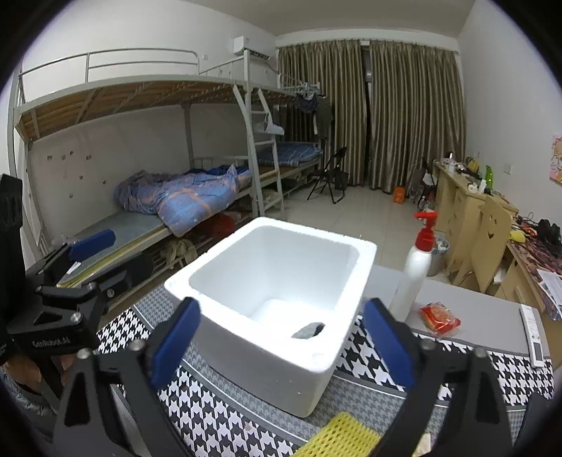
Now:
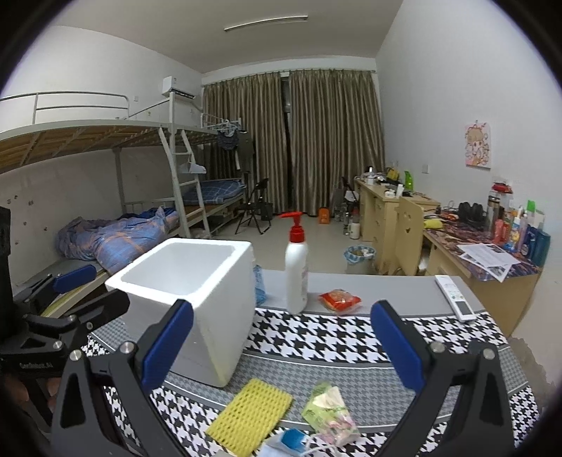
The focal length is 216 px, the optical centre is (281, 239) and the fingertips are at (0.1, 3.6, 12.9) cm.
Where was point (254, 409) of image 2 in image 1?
[338, 449]
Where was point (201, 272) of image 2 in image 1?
[306, 272]
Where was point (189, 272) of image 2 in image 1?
[284, 264]
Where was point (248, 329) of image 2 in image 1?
[344, 346]
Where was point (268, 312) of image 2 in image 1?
[364, 321]
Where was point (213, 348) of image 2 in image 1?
[318, 388]
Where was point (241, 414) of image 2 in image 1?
[323, 454]
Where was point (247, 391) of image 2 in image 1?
[334, 427]
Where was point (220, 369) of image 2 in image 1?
[313, 403]
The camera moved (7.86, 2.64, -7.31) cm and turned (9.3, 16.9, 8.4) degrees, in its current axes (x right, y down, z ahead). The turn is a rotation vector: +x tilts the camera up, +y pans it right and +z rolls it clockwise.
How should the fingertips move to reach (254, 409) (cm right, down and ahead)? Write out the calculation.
Same point in image 1: (338, 449)
Lens distortion: too large to triangulate
Depth by eye ≈ 17.8 cm
Right of the camera ≈ -2.9 cm
Down from the camera ≈ 18.4 cm
From the fingertips = (right, down, depth) - fingertips = (-2.9, 18.4, 17.8) - (0.1, 3.6, 12.9) = (-3.0, 14.8, 4.9) cm
Would the fingertips close on that exact spot? no
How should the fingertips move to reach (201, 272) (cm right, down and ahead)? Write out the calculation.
Same point in image 1: (306, 272)
Lens distortion: too large to triangulate
Depth by eye ≈ 31.5 cm
Right of the camera ≈ -12.4 cm
Down from the camera ≈ 5.1 cm
From the fingertips = (right, down, depth) - fingertips = (-12.4, 5.1, 31.5) - (0.1, 3.6, 12.9) = (-12.5, 1.5, 18.6) cm
Would the fingertips close on that exact spot? no
